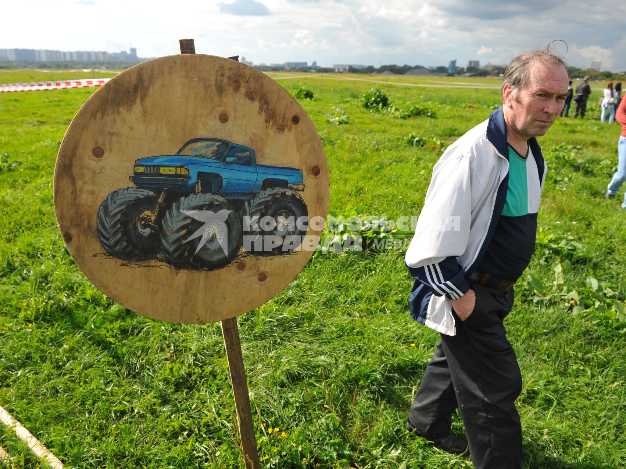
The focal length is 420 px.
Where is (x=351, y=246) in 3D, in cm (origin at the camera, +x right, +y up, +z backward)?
(39, -12, -433)

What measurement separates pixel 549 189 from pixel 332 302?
480cm

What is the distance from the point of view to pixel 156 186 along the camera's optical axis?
168 cm

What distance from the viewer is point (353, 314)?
358cm

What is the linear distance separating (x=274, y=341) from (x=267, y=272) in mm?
1562

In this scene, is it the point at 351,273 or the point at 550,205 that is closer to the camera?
the point at 351,273

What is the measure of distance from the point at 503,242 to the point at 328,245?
2445 mm

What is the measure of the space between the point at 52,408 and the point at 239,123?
88.2 inches

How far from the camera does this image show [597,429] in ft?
8.65

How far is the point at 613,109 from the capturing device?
605 inches

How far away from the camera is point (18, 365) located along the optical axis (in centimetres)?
301

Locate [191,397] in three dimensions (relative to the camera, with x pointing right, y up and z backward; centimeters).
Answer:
(-80, -108, -281)

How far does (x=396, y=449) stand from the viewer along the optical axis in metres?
2.51

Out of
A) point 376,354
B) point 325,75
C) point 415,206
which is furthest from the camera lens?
point 325,75

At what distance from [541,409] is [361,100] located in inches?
621

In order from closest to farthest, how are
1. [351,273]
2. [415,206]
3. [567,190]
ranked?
[351,273] → [415,206] → [567,190]

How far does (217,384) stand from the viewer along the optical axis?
289 cm

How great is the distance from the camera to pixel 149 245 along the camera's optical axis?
1.73 m

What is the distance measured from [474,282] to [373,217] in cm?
278

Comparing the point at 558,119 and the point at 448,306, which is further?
the point at 558,119

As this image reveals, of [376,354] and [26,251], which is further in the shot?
[26,251]

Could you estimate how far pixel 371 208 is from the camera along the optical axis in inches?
210

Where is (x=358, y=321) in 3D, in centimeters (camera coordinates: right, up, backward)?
(37, -71, -346)
